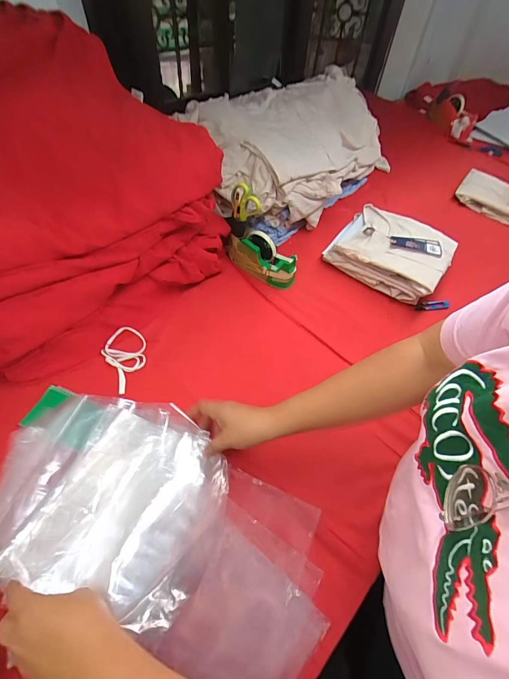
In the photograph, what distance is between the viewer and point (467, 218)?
1.101 meters

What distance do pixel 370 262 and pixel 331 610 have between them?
68.4 centimetres

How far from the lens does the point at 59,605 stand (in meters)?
0.339

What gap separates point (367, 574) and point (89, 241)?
0.676 m

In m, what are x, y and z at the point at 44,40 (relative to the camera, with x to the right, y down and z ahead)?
(-0.355, -0.505, 0.551)

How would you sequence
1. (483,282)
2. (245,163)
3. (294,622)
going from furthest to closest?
(483,282) → (245,163) → (294,622)

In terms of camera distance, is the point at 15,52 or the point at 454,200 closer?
the point at 15,52

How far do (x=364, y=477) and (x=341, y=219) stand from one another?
0.712m

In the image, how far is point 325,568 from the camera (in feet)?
1.551

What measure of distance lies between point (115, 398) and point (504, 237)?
4.122 feet

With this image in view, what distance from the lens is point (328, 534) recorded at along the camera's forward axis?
501 mm

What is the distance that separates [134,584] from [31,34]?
0.860m

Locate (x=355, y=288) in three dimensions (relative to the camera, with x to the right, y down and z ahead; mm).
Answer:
(254, -129, 817)

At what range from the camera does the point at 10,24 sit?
0.548 m

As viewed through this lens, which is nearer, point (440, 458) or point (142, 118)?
point (440, 458)

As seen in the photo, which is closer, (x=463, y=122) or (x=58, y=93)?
(x=58, y=93)

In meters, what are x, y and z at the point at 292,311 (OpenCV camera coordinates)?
(0.089, -0.065, 0.768)

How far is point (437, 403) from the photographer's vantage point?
29.9 centimetres

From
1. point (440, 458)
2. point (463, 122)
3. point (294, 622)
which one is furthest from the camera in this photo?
point (463, 122)

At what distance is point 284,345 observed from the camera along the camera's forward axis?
738 mm

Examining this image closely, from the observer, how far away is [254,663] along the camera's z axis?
0.411 meters

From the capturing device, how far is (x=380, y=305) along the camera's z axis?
2.623ft

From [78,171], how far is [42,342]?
0.297 m
